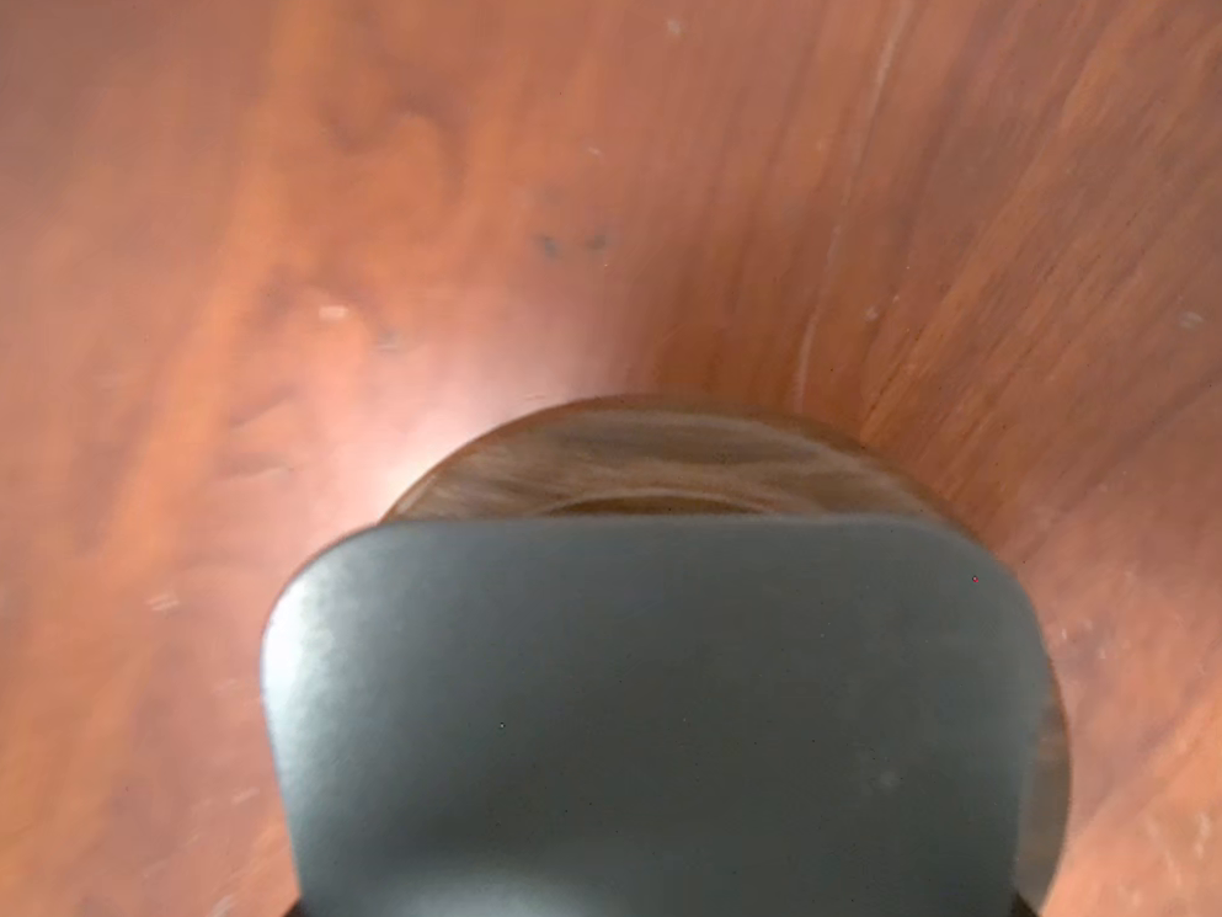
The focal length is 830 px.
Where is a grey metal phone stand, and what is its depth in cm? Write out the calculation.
Pixel: (657, 751)
Opposite edges: (297, 862), (1010, 862)
Apparent size = 1010 - 297 = 713 px
Real size ≈ 6.4 cm
Depth = focal length * real size / apparent size = 830 * 6.4 / 713 = 7.5 cm
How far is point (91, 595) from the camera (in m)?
0.180
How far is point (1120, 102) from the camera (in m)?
0.115
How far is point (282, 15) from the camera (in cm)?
13.7
